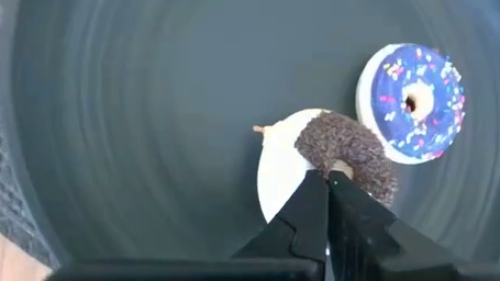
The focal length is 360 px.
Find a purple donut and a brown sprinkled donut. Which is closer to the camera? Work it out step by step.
Purple donut: pixel (417, 102), depth ≈ 14.4 cm
Brown sprinkled donut: pixel (348, 148), depth ≈ 12.1 cm
Comparison: 12.1 < 14.4
Answer: brown sprinkled donut
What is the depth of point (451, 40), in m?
0.172
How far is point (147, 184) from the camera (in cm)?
11.5
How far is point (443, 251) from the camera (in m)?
0.062
